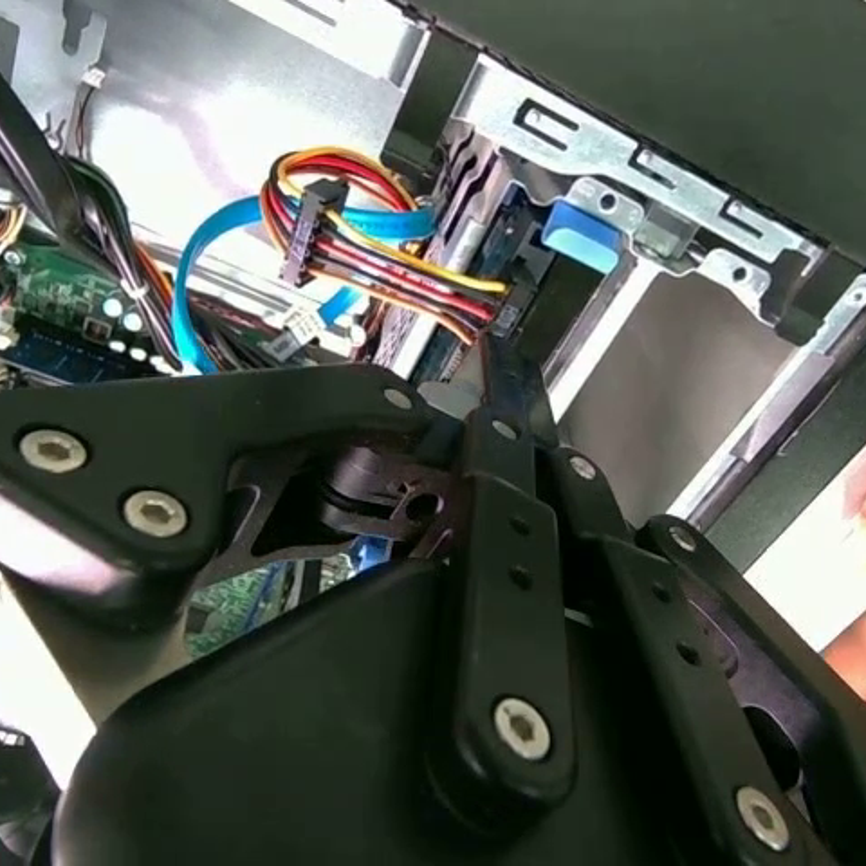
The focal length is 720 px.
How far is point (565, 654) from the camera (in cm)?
7.5
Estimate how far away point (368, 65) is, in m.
0.128
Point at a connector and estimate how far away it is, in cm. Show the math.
Pixel: (327, 193)
Edges: (283, 279), (332, 180)
Size in the image = sqrt((332 - 283)^2 + (279 - 180)^2) = 110 px
True size ≈ 2.5 cm
Distance from the camera = focal length * true size / size in the image = 720 * 2.5 / 110 = 16.4 cm
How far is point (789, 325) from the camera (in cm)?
15.7
